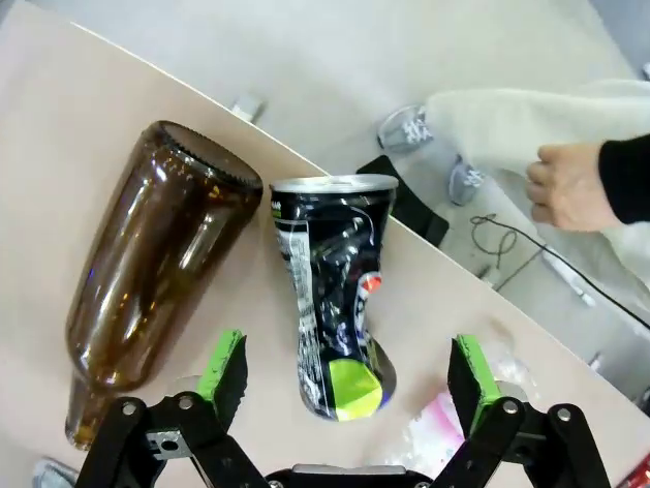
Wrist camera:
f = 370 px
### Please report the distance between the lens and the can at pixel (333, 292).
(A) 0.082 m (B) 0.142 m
B

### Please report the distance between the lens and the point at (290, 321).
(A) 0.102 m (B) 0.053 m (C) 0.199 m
C

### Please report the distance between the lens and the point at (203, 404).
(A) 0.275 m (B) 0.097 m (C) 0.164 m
B

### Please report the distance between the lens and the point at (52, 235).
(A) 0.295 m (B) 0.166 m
B

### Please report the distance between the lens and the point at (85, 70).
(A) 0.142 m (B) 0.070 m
A

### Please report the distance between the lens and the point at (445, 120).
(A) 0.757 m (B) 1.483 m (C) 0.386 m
A

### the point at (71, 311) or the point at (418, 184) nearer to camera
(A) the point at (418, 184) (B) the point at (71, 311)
B

